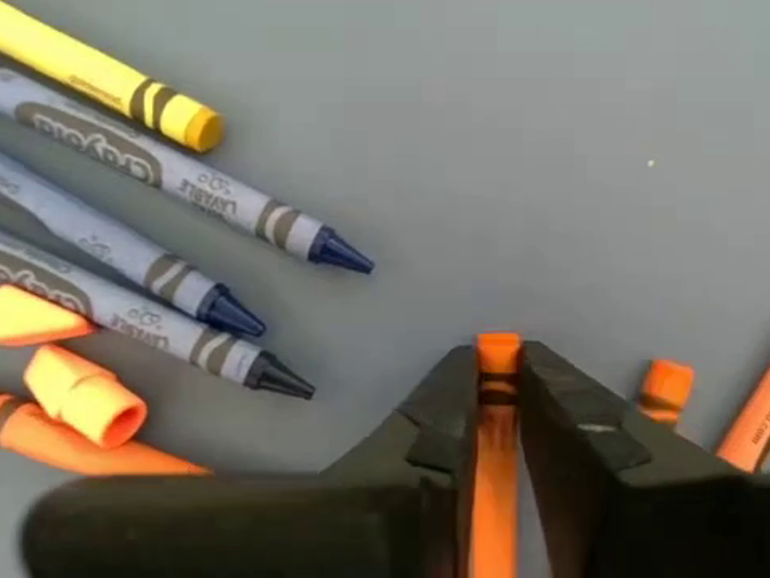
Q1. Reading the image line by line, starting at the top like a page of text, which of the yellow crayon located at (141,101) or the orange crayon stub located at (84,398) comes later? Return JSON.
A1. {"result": "the orange crayon stub"}

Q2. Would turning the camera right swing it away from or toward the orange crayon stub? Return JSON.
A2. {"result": "away from"}

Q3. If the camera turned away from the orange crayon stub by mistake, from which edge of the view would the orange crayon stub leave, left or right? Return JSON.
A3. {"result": "left"}

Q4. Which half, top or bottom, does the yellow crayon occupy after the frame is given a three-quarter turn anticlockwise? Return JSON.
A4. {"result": "top"}

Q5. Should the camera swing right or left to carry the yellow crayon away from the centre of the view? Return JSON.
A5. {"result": "right"}

